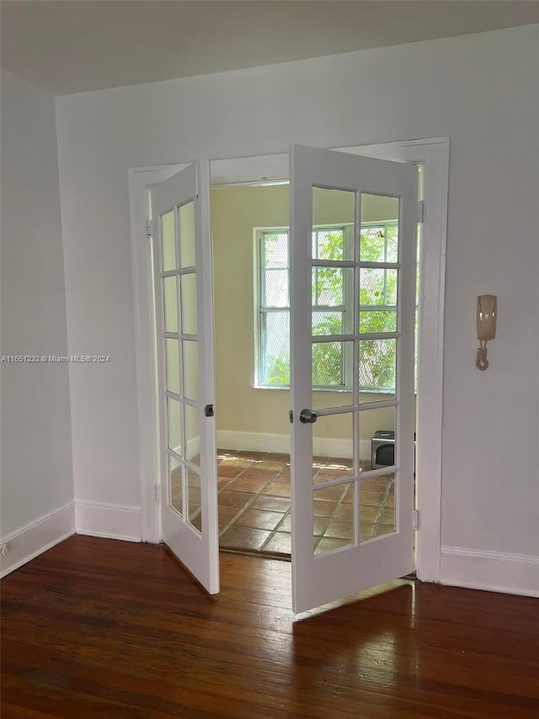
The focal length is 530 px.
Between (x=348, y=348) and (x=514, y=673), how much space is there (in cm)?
142

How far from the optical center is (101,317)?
3.09 meters

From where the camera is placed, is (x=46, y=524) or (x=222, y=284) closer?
(x=46, y=524)

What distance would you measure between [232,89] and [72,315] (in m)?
1.56

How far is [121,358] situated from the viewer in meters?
3.07

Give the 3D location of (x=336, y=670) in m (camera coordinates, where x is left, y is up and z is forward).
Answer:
(-0.26, -1.19, 2.02)

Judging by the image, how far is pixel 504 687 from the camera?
6.30 ft

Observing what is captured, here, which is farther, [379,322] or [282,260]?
[282,260]

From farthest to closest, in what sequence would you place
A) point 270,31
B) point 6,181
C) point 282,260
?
point 282,260, point 6,181, point 270,31

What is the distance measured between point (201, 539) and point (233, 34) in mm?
2301

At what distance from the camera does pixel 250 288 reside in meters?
5.05

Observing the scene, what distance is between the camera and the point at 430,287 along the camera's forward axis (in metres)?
2.51

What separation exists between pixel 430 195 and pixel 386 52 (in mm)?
696

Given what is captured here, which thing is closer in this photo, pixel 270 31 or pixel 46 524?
pixel 270 31

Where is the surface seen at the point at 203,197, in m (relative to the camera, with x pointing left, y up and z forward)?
(0.29, 0.71, 2.33)

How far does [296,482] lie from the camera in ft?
7.47

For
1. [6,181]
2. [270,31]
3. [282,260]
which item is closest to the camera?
[270,31]

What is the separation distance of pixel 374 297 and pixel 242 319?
2784 mm

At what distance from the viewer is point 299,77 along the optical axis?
2590 millimetres

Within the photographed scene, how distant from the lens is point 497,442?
251cm

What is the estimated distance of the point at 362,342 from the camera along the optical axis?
2.44 meters

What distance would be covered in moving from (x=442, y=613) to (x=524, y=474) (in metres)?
0.74

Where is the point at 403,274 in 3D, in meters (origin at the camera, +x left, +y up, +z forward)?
(-0.63, 0.40, 2.47)
